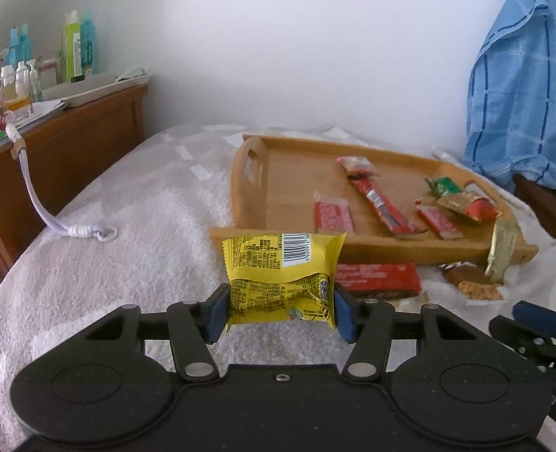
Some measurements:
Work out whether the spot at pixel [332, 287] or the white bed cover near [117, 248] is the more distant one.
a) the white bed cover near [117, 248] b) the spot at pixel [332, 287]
a)
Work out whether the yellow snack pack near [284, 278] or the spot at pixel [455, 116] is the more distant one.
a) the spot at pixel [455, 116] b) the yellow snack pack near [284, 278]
a)
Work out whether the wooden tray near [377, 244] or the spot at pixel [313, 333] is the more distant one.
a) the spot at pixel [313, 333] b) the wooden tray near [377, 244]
b)
